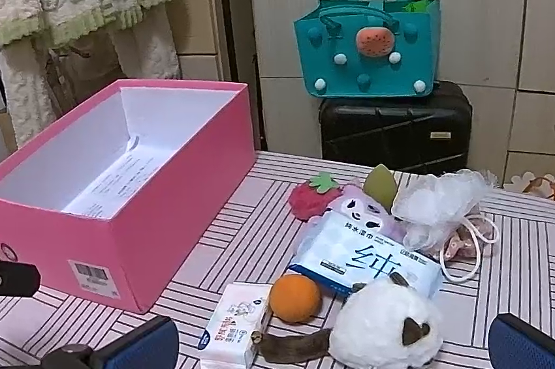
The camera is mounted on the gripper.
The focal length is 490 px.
> Which of the white plush seen at (369,324) and the orange ball is the camera farther from?
the orange ball
> What's the orange ball's width? Round it.
around 4 centimeters
> Depth to the wipes pack seen at (340,254), please. Round it.
around 42 centimeters
